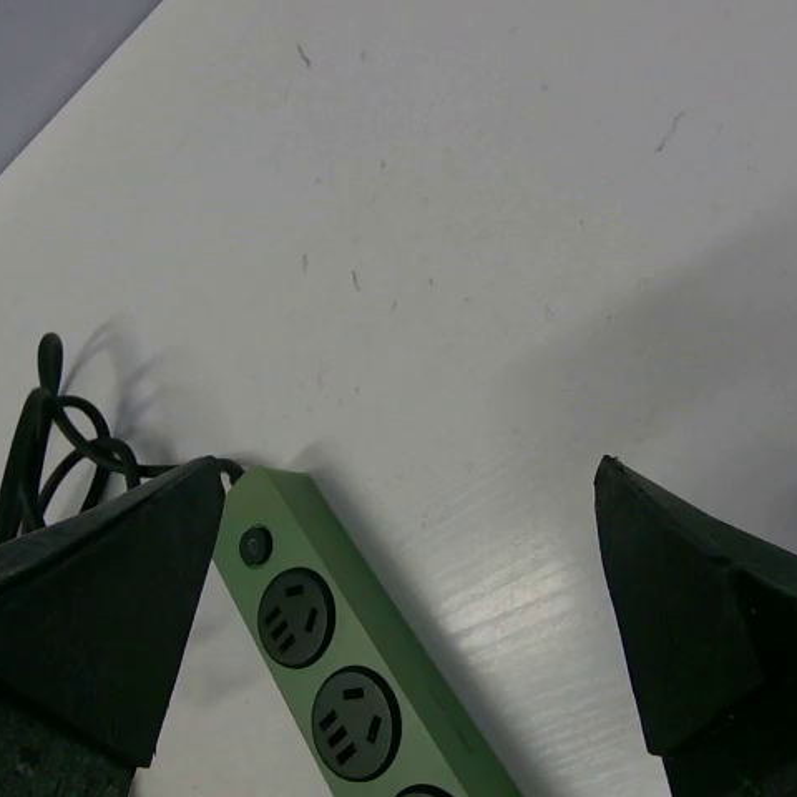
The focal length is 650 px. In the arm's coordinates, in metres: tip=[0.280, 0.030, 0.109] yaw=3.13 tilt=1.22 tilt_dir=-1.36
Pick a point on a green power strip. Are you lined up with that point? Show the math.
Green power strip: pixel (334, 666)
Going straight down, the gripper lands at: (564, 516)
Error right in the picture ~ -0.078 m
Error up in the picture ~ -0.053 m
Picture right, in the arm's axes = (cos(yaw), sin(yaw)) = (cos(3.13), sin(3.13)) = (-1.000, 0.012)
Picture up, in the arm's axes = (-sin(yaw), cos(yaw)) = (-0.012, -1.000)
Move = error right * picture right + error up * picture up = -0.078 * (-1.000, 0.012) + (-0.053) * (-0.012, -1.000) = (0.079, 0.052) m
Goal = tip + move = (0.280, 0.030) + (0.079, 0.052) = (0.359, 0.082) m
Distance to move = sqrt(0.079**2 + 0.052**2) = 0.095 m
Lined up (within 0.02 m)? 0.095 >= 0.02, so no
